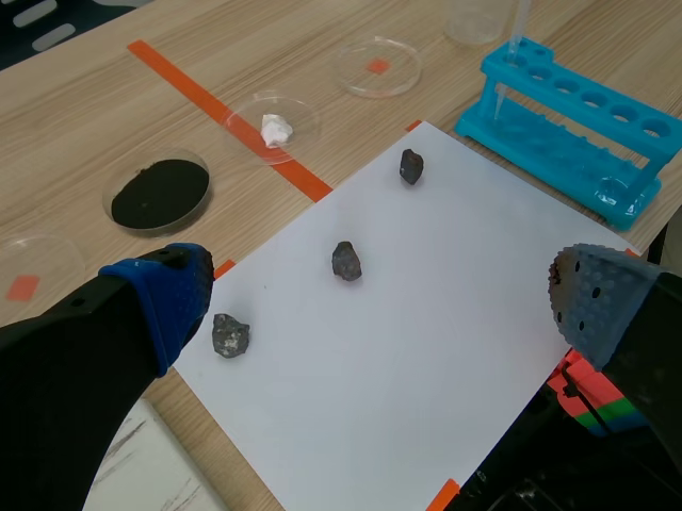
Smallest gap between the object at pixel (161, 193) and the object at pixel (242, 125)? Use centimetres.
2.9
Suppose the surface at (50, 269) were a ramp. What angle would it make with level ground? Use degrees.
0
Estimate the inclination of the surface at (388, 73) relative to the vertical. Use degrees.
90
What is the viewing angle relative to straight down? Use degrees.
32
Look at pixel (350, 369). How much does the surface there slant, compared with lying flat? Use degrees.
0
